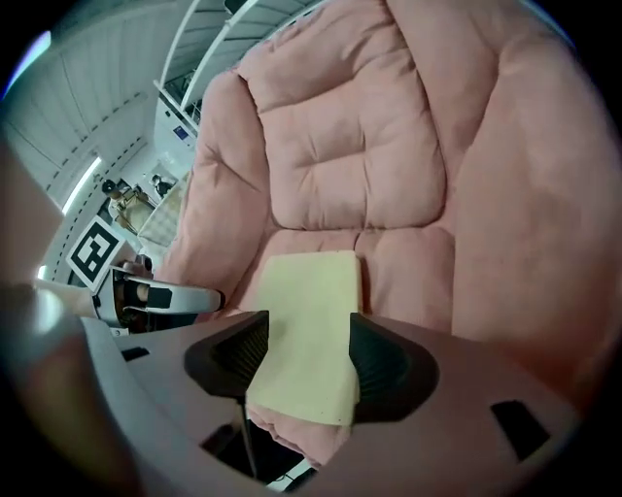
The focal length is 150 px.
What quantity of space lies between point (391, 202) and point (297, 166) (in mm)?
191

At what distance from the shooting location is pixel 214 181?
26.9cm

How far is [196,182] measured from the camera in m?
0.27

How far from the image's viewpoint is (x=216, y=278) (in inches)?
9.77

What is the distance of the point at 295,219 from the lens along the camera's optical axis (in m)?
0.31

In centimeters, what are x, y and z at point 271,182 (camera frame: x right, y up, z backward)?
(-8.7, 14.3, -31.7)

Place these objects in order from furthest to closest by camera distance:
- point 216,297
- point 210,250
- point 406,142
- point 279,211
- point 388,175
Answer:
point 279,211, point 210,250, point 388,175, point 406,142, point 216,297

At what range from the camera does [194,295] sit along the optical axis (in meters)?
0.11

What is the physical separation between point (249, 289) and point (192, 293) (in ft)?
0.55

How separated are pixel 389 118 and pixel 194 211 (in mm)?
378

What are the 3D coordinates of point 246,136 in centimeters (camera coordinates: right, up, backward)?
(-14.5, 24.8, -27.7)

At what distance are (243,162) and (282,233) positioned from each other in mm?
187

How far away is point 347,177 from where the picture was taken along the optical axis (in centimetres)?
23.9

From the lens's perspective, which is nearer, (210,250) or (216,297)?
(216,297)

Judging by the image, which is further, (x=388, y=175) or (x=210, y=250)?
(x=210, y=250)

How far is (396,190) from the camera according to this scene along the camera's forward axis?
0.19m

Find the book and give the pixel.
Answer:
(312, 286)

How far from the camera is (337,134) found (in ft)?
0.71
